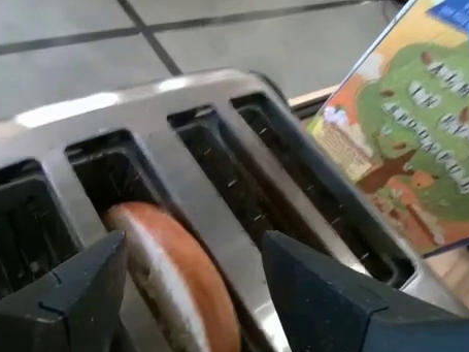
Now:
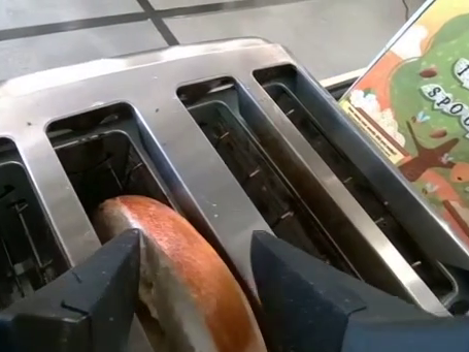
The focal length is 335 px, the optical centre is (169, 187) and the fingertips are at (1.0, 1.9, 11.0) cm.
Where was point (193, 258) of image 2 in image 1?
[183, 252]
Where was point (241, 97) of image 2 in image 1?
[221, 121]
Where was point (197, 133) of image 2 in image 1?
[184, 153]
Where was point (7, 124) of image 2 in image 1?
[33, 148]
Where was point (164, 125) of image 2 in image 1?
[157, 147]
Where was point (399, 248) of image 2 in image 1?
[349, 244]
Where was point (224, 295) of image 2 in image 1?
[208, 283]
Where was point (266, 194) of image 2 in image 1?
[243, 200]
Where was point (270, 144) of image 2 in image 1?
[244, 159]
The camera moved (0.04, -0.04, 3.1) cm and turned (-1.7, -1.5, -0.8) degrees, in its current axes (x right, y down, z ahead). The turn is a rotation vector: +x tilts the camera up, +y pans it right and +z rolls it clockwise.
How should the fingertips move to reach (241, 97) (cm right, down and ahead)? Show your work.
Match in image 1: (221, 121)
Lens distortion: small
With the camera's turn undone = (221, 121) rotated by (1.7, 1.5, 0.8) degrees = (231, 111)
Shift in y = 111 - 97 = 14 px
Pixels from centre = 111 - 187 = -76 px
Depth = (focal length * move down - pixels from centre * move ahead) / shift = (335 * (-0.04) - (-76) * 3.1) / 14 = (-13.4 - (-235.6)) / 14 = 222.2 / 14 = 15.9 cm
Right of the camera = (x - centre x) * depth / focal length = (241 - 169) * 15.9 / 335 = 3.4 cm
Down from the camera = (y - centre y) * depth / focal length = (97 - 187) * 15.9 / 335 = -4.3 cm
Offset = (right, down, depth) - fingertips = (3.4, -4.3, 15.9) - (1.0, 1.9, 11.0) = (2.4, -6.2, 4.9) cm
Would the fingertips close on that exact spot? no
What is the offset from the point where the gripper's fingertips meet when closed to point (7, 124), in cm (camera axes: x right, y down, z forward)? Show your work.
Match in image 1: (33, 148)
Lens distortion: small
With the camera's turn undone = (33, 148) rotated by (1.7, 1.5, 0.8) degrees = (43, 137)
Shift in x = 43 - 7 = 36 px
Pixels from centre = 43 - 169 = -126 px
Depth = (focal length * move right - pixels from centre * move ahead) / shift = (335 * 0.04 - (-126) * 3.1) / 36 = (13.4 - (-390.6)) / 36 = 404 / 36 = 11.2 cm
Right of the camera = (x - centre x) * depth / focal length = (7 - 169) * 11.2 / 335 = -5.4 cm
Down from the camera = (y - centre y) * depth / focal length = (124 - 187) * 11.2 / 335 = -2.1 cm
Offset = (right, down, depth) - fingertips = (-5.4, -2.1, 11.2) - (1.0, 1.9, 11.0) = (-6.4, -4.0, 0.2) cm
Would the fingertips close on that exact spot? no
